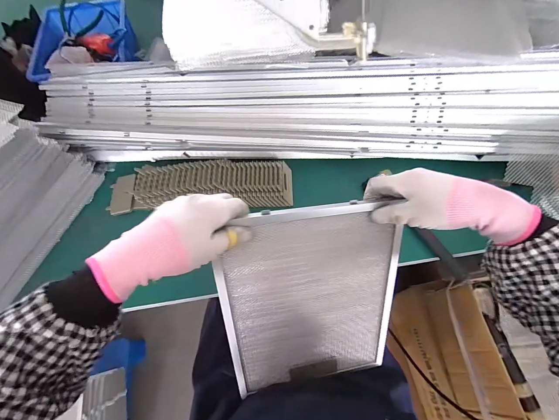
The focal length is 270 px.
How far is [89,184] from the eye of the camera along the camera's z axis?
55.2 cm

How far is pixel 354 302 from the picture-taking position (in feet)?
1.43

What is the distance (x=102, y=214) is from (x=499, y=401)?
0.87 m

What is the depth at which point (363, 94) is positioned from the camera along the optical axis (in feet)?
1.78

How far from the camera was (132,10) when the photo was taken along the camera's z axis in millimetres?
926

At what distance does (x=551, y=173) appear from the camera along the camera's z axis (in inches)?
20.30

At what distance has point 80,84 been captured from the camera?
0.53 m

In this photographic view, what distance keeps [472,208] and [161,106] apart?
0.54m

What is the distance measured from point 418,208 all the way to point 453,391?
21.87 inches

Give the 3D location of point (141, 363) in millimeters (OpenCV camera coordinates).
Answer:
(-566, 631, 1126)

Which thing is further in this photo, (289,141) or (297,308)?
(289,141)

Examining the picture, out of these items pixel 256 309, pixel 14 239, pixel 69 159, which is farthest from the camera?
pixel 69 159

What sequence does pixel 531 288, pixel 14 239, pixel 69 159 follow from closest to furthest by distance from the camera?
pixel 531 288 → pixel 14 239 → pixel 69 159

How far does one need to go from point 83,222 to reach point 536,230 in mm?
708

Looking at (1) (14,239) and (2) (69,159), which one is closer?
(1) (14,239)

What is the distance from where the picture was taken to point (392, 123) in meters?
0.55

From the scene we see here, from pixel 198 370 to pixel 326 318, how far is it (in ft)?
0.87

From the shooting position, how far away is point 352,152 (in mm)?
555

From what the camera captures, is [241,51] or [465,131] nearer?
[241,51]

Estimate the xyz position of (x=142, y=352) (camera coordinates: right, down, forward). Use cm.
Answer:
(-57.0, 59.4, 114.4)

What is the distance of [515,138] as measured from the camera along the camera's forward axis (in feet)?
1.73

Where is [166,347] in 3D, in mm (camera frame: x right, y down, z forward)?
(-481, 583, 1167)

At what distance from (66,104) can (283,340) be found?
1.957ft
